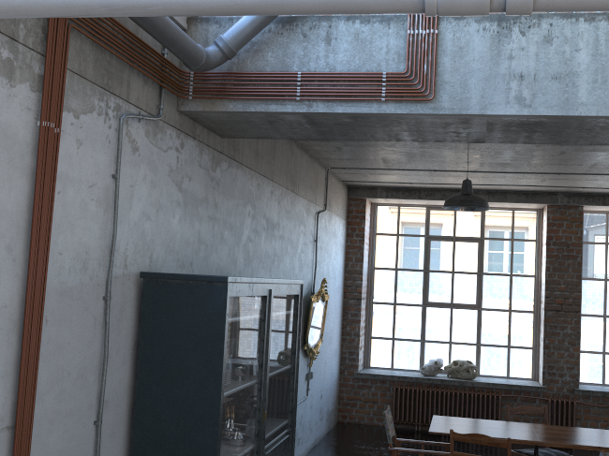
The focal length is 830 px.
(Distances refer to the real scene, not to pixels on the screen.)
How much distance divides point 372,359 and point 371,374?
89 cm

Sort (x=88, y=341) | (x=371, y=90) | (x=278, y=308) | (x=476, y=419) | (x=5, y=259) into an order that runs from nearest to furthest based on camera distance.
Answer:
(x=5, y=259)
(x=88, y=341)
(x=371, y=90)
(x=278, y=308)
(x=476, y=419)

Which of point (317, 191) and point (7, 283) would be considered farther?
point (317, 191)

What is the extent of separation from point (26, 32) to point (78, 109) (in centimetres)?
61

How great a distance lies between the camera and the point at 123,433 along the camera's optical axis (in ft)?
16.7

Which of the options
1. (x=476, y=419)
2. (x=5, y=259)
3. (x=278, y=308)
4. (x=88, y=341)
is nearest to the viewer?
(x=5, y=259)

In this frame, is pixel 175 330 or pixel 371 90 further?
pixel 371 90

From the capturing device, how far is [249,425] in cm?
585

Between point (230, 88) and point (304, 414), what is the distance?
20.3ft

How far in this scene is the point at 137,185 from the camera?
514cm

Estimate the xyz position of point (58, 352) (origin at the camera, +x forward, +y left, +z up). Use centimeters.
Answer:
(424, 125, -63)

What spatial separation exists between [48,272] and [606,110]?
137 inches

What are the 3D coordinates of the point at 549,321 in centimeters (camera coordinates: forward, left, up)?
(1318, -387, -148)

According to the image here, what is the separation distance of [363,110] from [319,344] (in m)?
6.27

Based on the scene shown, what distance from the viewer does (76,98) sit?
169 inches

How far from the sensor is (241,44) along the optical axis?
5.51 meters

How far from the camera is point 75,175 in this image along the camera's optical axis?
4.33 meters

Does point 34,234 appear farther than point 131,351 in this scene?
No

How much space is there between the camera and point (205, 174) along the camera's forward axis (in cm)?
645

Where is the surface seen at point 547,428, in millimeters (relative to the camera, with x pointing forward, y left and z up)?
(8701, -2527, -2082)

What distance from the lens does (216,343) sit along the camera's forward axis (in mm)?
5034

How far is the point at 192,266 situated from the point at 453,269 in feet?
28.7

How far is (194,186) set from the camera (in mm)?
6196
